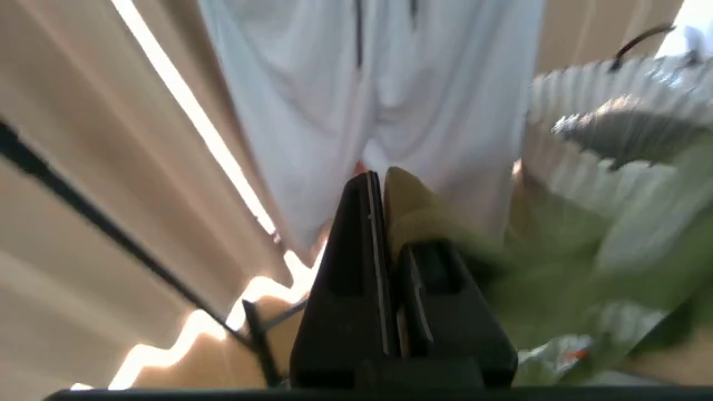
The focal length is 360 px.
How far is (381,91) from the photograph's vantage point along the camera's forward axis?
50.7 centimetres

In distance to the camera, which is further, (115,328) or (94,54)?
(115,328)

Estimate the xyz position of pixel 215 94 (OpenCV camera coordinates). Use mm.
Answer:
(-224, -176, 606)

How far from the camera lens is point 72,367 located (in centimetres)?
94.7

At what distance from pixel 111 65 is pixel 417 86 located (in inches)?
17.59

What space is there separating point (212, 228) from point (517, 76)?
28.66 inches

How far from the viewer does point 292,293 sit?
107.7cm

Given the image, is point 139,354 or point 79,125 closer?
point 79,125

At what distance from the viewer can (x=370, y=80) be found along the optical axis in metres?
0.49

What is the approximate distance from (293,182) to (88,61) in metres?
0.37

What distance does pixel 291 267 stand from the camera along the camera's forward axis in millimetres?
1033

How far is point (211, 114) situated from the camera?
62.8 cm

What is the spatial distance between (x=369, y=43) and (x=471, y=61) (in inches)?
4.88

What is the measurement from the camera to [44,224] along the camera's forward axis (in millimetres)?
649

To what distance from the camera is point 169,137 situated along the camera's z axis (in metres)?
0.65

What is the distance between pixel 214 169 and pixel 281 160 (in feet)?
0.46

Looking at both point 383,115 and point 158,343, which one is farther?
point 158,343

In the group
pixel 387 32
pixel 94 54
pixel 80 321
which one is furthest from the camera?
pixel 80 321

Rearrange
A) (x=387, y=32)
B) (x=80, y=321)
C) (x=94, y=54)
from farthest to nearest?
1. (x=80, y=321)
2. (x=94, y=54)
3. (x=387, y=32)

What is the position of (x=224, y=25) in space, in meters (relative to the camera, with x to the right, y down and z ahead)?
(-0.176, -0.245, 0.510)

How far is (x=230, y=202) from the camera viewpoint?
781 mm

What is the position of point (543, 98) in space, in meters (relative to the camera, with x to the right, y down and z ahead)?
(0.439, -0.230, 0.819)

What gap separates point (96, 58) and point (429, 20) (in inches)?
18.81
